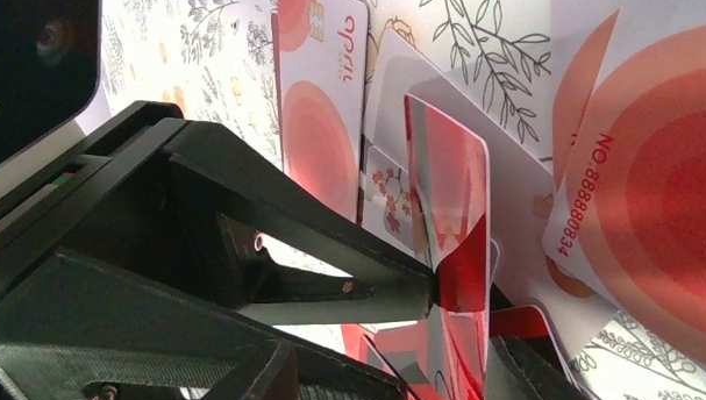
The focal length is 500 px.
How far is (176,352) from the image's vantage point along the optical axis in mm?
97

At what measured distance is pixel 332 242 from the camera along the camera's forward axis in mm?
129

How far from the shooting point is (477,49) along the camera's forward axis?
0.339 feet

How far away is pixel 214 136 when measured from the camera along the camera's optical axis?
0.465 feet

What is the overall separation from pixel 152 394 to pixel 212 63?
18.1 cm

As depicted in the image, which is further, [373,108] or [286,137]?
[286,137]

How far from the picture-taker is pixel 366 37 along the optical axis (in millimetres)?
136

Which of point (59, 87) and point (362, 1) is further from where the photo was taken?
point (362, 1)

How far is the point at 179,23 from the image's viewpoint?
11.32 inches

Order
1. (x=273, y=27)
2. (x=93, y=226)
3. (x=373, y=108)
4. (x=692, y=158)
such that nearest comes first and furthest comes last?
(x=692, y=158) < (x=93, y=226) < (x=373, y=108) < (x=273, y=27)

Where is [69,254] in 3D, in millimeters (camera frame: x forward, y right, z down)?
(106, -58, 11)

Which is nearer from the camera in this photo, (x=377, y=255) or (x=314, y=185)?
(x=377, y=255)

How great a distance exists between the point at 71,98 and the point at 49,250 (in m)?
0.03

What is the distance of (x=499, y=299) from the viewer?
11.7 cm

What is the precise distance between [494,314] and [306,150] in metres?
0.10

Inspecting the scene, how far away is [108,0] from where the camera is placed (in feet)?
1.51

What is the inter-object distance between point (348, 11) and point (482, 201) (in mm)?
69

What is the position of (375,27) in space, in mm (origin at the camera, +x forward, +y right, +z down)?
(132, 6, -46)

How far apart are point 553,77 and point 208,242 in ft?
0.34

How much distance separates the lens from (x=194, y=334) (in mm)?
100

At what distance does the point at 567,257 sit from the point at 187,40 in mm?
252

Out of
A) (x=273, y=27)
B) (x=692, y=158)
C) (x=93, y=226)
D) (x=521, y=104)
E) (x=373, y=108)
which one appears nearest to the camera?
(x=692, y=158)

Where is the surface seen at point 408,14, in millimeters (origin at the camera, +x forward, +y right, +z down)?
(119, 14, -45)
